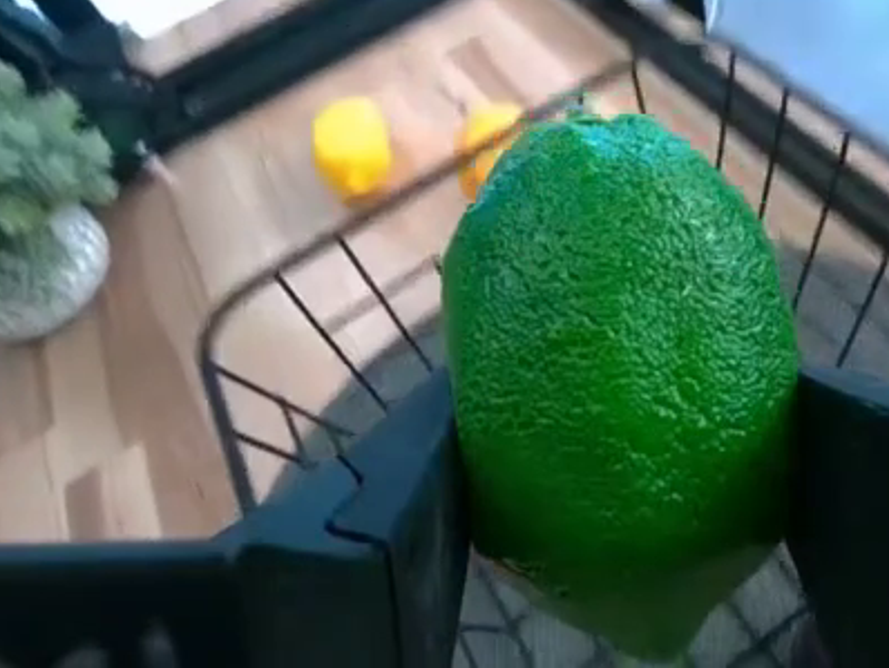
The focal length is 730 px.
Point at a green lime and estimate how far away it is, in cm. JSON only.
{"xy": [617, 389], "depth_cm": 7.9}
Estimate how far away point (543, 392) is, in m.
0.081
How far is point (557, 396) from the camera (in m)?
0.080
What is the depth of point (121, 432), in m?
0.384
